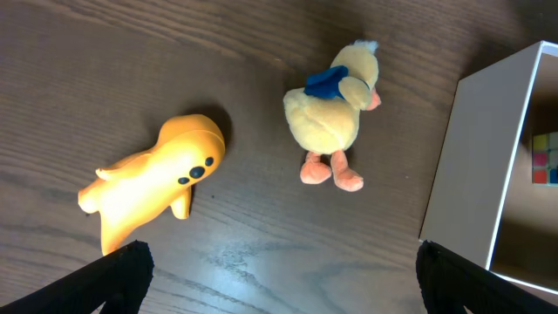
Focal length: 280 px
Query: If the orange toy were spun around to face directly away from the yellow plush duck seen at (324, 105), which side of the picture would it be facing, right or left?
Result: left
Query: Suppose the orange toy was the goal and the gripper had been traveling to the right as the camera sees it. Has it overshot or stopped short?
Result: overshot
